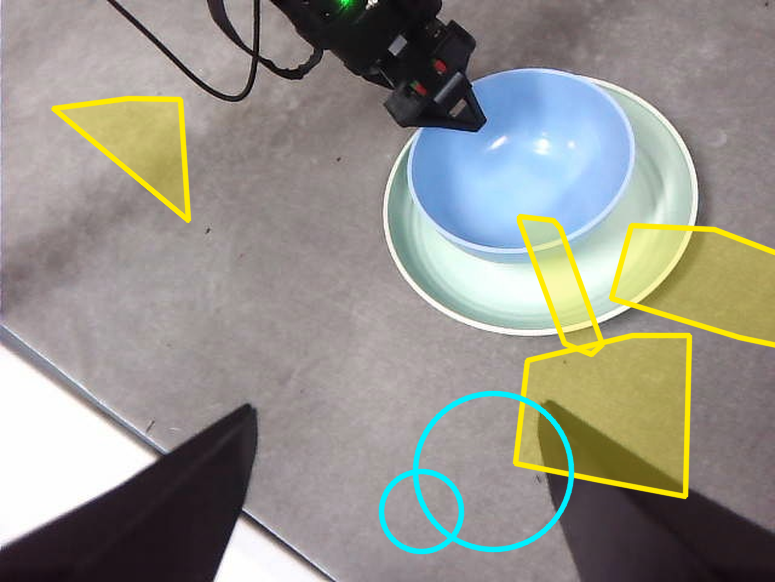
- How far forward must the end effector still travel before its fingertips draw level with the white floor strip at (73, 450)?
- 223 mm.
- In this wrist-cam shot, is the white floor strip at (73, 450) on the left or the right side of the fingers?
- Left.
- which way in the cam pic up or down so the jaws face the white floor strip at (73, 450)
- Down.
